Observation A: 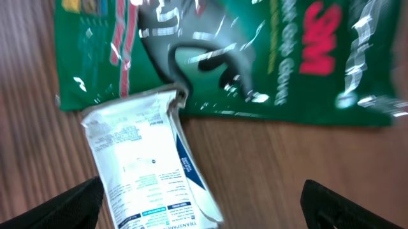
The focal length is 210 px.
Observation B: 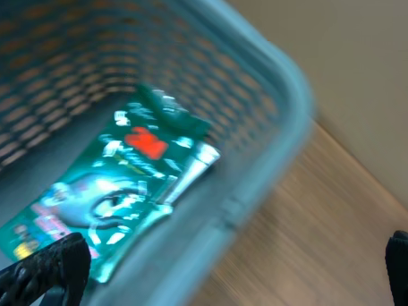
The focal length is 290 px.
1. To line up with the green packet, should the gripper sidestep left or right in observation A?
right
